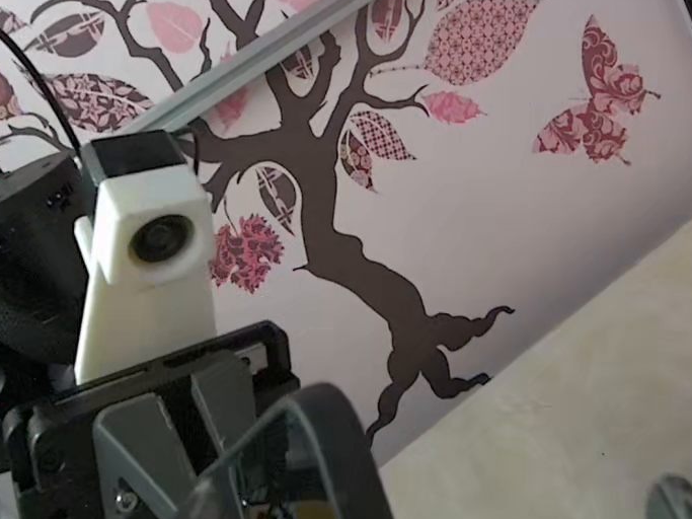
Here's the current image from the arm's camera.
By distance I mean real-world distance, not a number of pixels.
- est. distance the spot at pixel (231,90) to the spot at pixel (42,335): 18 inches.
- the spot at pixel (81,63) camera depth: 28 inches.
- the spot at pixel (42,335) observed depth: 13 inches.
